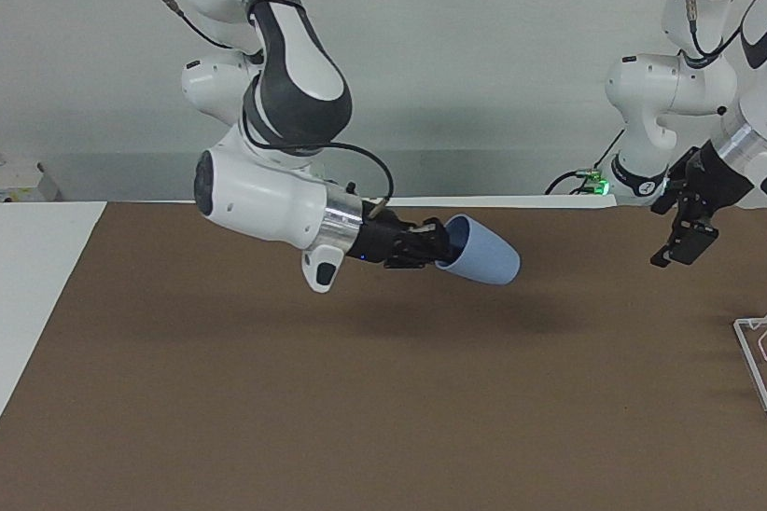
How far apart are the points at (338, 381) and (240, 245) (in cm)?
39.3
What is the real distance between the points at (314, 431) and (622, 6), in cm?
135.5
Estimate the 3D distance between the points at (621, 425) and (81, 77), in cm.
172.2
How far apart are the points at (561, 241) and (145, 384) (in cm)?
82.4
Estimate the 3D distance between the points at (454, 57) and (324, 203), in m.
1.151
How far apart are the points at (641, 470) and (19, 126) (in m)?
2.009
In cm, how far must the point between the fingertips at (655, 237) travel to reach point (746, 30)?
27.1
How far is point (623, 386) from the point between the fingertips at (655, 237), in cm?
31.4
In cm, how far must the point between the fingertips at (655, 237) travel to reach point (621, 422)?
33.5
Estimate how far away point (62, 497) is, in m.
0.863
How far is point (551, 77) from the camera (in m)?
1.689
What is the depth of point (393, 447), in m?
0.922
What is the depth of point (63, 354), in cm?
100.4
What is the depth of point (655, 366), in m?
1.014
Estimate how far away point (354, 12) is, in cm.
151.4
